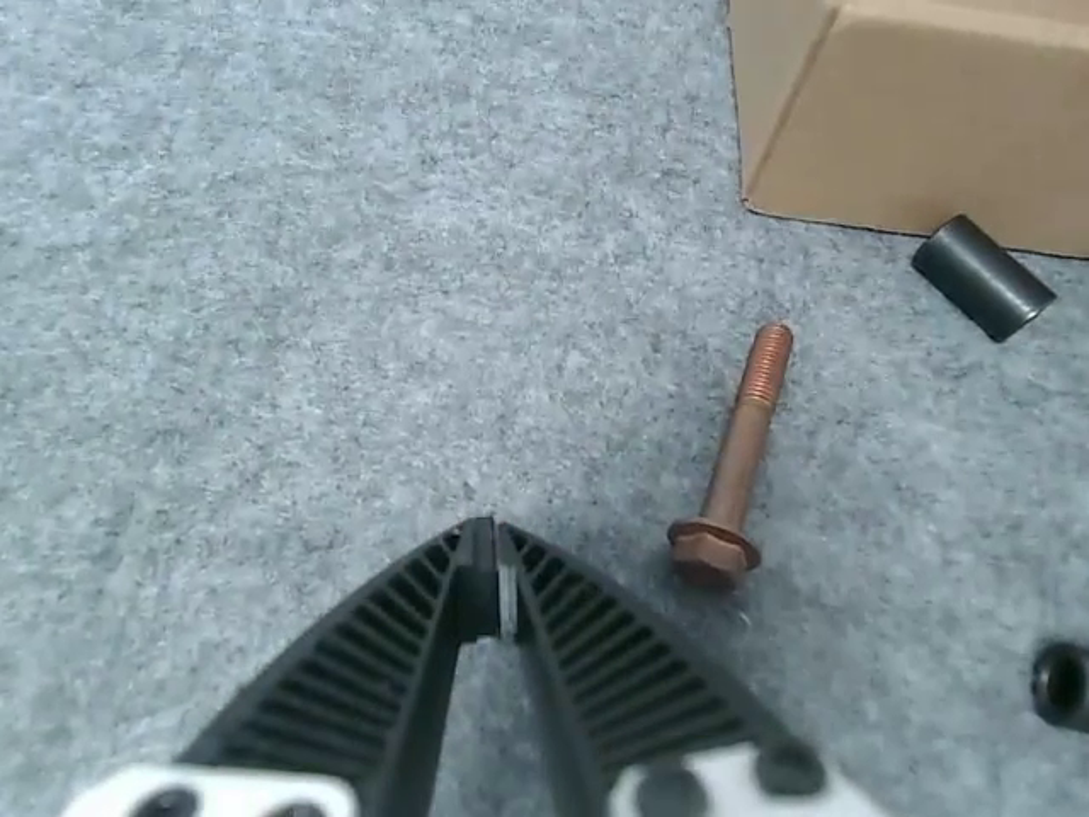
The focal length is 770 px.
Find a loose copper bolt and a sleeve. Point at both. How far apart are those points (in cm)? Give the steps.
Loose copper bolt: pixel (735, 450), depth ≈ 18.3 cm
Sleeve: pixel (982, 278), depth ≈ 21.0 cm
Offset in the image plane ≈ 8.7 cm
Depth offset = 21.0 - 18.3 = 2.7 cm
Distance = √(offset in the image plane² + depth offset²) = √(8.7² + 2.7²) = 9.1 cm
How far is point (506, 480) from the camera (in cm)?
18.3
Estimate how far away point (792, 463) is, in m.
0.193
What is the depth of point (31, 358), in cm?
18.5
